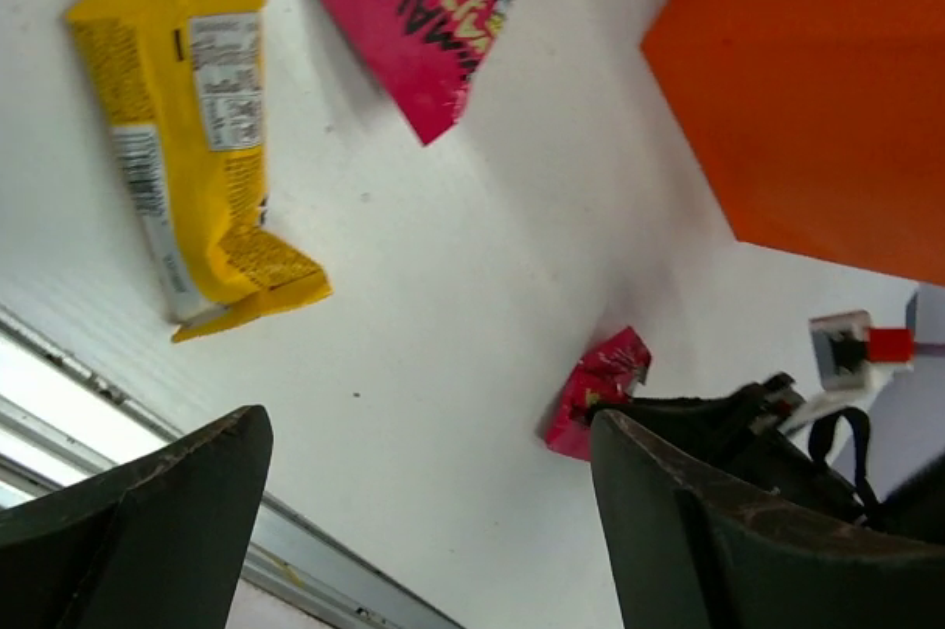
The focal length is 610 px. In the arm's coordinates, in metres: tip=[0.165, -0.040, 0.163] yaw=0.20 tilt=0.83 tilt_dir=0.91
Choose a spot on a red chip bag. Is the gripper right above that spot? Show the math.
Red chip bag: at (423, 27)
Where the gripper would land: (238, 301)
Gap right in the picture ≈ 0.086 m
Gap up in the picture ≈ 0.100 m
Picture right, in the arm's axes = (cos(yaw), sin(yaw)) = (cos(0.20), sin(0.20)) = (0.980, 0.199)
Picture up, in the arm's axes = (-sin(yaw), cos(yaw)) = (-0.199, 0.980)
Move = gap right × picture right + gap up × picture up = 0.086 × (0.980, 0.199) + 0.100 × (-0.199, 0.980) = (0.064, 0.115) m
New position = tip + move = (0.165, -0.040) + (0.064, 0.115) = (0.229, 0.075) m
Distance to move = √(0.064² + 0.115²) = 0.132 m
Lined up (within 0.02 m)? 0.132 ≥ 0.02, so no
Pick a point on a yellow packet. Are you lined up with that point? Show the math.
Yellow packet: at (168, 38)
Where the gripper would land: (238, 301)
Gap right in the picture ≈ -0.012 m
Gap up in the picture ≈ 0.091 m
Picture right, in the arm's axes = (cos(yaw), sin(yaw)) = (cos(0.20), sin(0.20)) = (0.980, 0.199)
Picture up, in the arm's axes = (-sin(yaw), cos(yaw)) = (-0.199, 0.980)
Move = gap right × picture right + gap up × picture up = -0.012 × (0.980, 0.199) + 0.091 × (-0.199, 0.980) = (-0.030, 0.087) m
New position = tip + move = (0.165, -0.040) + (-0.030, 0.087) = (0.135, 0.047) m
Distance to move = √((-0.030)² + 0.087²) = 0.092 m
Lined up (within 0.02 m)? 0.092 ≥ 0.02, so no
